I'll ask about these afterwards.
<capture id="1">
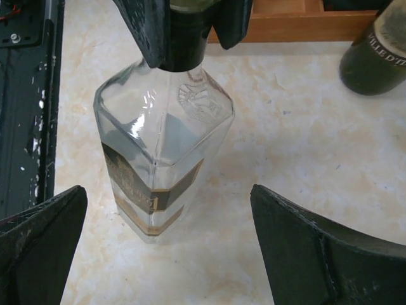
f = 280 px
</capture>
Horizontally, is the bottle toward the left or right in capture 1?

Right

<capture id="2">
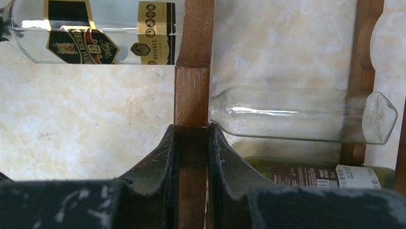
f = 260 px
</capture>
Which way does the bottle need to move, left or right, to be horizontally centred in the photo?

Right

